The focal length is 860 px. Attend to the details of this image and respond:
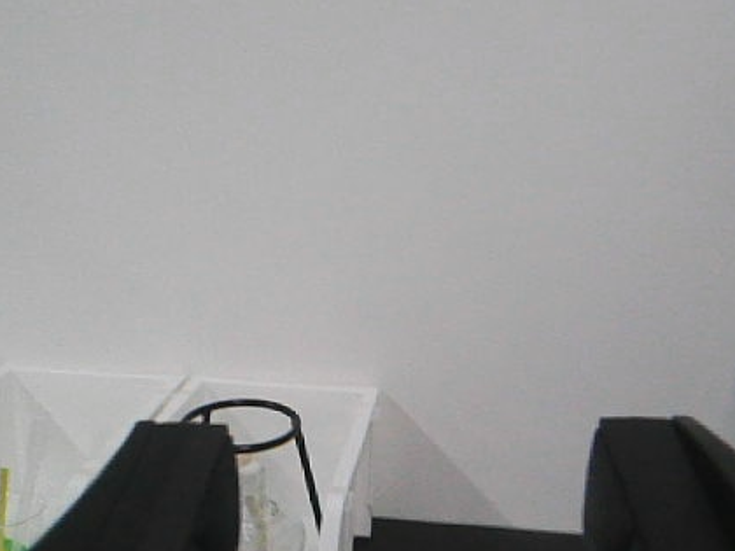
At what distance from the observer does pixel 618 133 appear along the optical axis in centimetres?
63.8

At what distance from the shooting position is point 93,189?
2.289ft

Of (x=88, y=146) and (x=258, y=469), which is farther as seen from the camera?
(x=88, y=146)

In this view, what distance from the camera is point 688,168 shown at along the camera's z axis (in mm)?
638

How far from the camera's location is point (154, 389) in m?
0.722

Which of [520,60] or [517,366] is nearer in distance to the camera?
[520,60]

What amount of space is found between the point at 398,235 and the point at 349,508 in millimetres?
222

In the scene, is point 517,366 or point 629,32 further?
point 517,366

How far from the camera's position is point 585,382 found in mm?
685

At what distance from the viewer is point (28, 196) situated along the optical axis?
706mm

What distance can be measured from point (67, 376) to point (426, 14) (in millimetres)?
411

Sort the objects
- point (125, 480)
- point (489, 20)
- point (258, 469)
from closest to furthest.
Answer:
point (125, 480)
point (258, 469)
point (489, 20)

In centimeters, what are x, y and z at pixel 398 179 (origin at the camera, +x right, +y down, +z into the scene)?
(2.3, -7.4, 66.6)

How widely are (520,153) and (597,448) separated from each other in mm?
558

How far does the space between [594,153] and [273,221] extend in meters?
0.253

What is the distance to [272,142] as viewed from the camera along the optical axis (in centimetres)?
67.2

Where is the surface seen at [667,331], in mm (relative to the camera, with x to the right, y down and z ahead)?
(234, 44, 668)

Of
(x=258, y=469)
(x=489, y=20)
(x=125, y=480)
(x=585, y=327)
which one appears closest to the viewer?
(x=125, y=480)

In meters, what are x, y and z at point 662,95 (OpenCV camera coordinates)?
(0.218, -0.133, 0.628)

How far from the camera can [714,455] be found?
0.325ft

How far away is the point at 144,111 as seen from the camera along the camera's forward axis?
0.678 metres

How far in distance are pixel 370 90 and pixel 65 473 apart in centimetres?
40.3

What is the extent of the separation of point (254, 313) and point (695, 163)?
0.363 m
